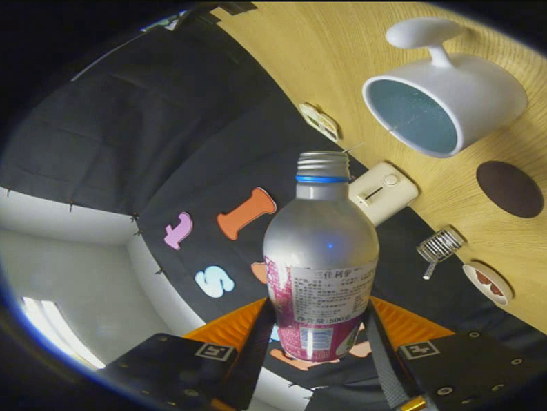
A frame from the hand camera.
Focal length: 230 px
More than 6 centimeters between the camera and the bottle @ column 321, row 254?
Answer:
Yes.
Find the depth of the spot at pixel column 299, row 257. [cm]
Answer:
Around 9.5 centimeters.
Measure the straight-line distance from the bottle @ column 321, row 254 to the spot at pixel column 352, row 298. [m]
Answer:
Around 0.034 meters.
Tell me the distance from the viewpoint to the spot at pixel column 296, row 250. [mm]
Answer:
Around 96 millimeters.
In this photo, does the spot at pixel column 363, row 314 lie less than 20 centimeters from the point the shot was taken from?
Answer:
Yes.
